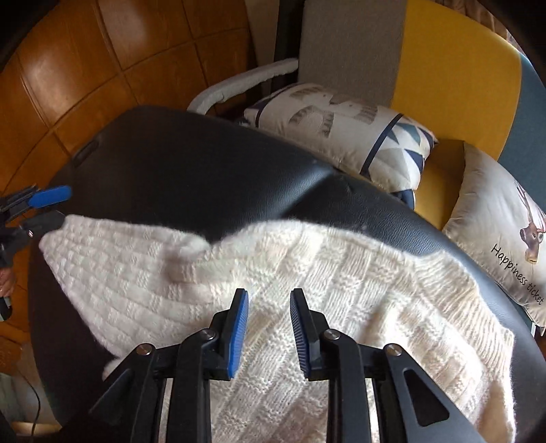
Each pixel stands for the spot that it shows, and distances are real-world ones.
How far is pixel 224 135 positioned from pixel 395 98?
21.29 inches

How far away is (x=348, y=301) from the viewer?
0.148 metres

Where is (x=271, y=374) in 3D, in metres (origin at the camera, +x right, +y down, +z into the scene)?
(0.002, 0.093, 0.122)

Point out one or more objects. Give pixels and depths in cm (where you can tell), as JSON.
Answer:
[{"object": "sofa", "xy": [454, 72]}, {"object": "cream knitted sweater", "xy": [307, 273], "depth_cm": 16.4}, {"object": "black padded table", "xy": [191, 164], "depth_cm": 27.1}]

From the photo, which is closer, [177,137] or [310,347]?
[310,347]

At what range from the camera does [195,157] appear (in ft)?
0.911

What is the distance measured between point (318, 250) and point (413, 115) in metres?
0.602

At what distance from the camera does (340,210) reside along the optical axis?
0.195 m

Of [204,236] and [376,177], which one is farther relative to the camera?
[376,177]

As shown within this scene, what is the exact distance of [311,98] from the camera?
0.469 metres

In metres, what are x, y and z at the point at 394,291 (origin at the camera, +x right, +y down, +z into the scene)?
(0.101, 0.042, 0.142)

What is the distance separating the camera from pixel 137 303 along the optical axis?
6.68 inches

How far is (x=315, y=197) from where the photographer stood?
21.1 centimetres

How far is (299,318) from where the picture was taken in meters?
0.091

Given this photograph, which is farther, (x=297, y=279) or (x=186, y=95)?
(x=186, y=95)

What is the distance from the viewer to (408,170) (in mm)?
354

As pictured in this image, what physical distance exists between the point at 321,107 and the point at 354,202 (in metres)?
0.387

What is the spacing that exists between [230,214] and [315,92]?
0.510 meters
